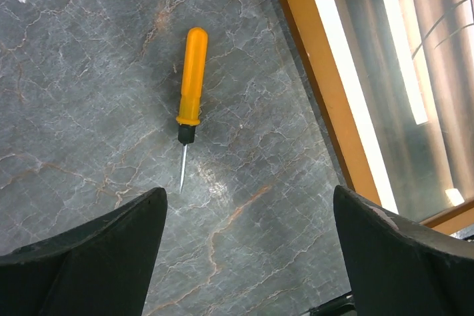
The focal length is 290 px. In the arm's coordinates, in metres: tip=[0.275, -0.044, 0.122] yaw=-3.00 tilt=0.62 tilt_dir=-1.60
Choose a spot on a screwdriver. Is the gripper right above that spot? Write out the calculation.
Screwdriver: at (197, 37)
Going straight down, the gripper lands at: (234, 144)
Gap right in the image ≈ -0.026 m
Gap up in the image ≈ 0.087 m
Image right, in the arm's axes = (cos(yaw), sin(yaw)) = (cos(-3.00), sin(-3.00)) = (-0.990, -0.141)
Image up, in the arm's axes = (-sin(yaw), cos(yaw)) = (0.141, -0.990)
Move = gap right × image right + gap up × image up = -0.026 × (-0.990, -0.141) + 0.087 × (0.141, -0.990) = (0.038, -0.082) m
New position = tip + move = (0.275, -0.044) + (0.038, -0.082) = (0.313, -0.126) m
Length of the move = √(0.038² + (-0.082)²) = 0.090 m
Lined up (within 0.02 m)? 0.090 ≥ 0.02, so no
